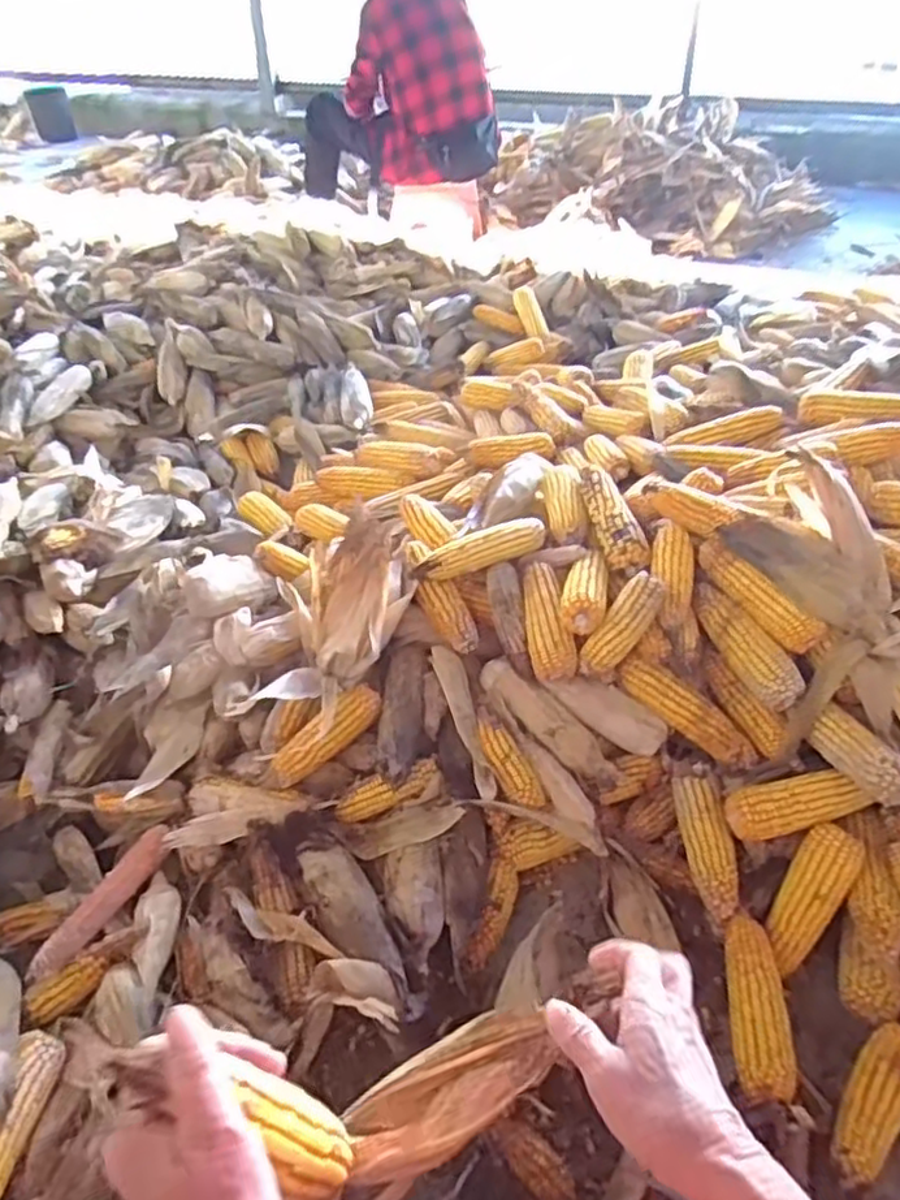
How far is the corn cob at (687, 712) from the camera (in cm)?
91.0
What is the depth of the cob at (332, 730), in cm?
90.2
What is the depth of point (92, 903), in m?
0.79
